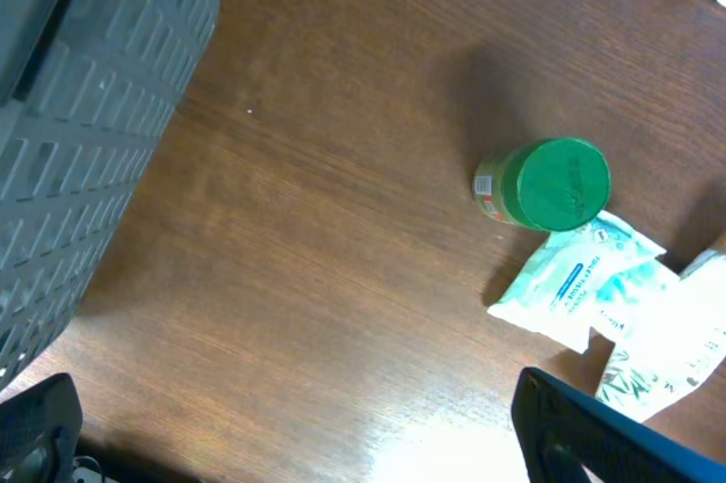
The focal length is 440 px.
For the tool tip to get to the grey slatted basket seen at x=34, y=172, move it 0.110 m to the left, 0.017 m up and 0.104 m forward.
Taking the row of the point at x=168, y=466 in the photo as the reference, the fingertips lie above it.
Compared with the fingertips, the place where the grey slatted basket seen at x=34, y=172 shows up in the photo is higher.
